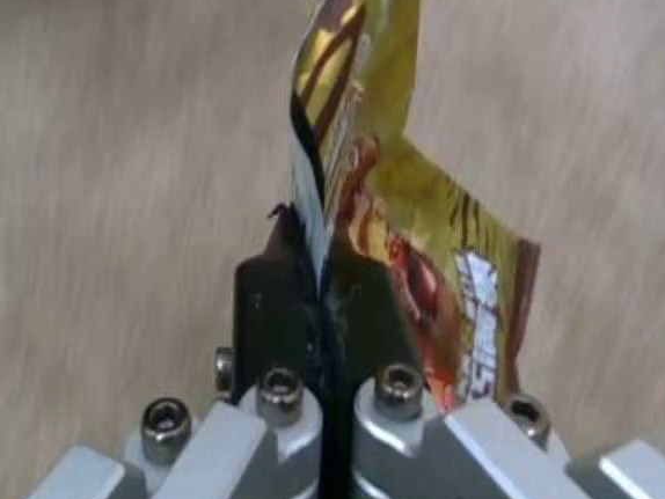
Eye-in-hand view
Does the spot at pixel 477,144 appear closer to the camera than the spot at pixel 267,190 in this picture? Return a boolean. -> false
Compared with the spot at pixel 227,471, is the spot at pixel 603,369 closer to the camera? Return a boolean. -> false
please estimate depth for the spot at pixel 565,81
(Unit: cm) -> 37.8 centimeters
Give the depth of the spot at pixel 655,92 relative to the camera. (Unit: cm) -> 38.8 centimeters
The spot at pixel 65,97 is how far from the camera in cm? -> 28.6 centimeters
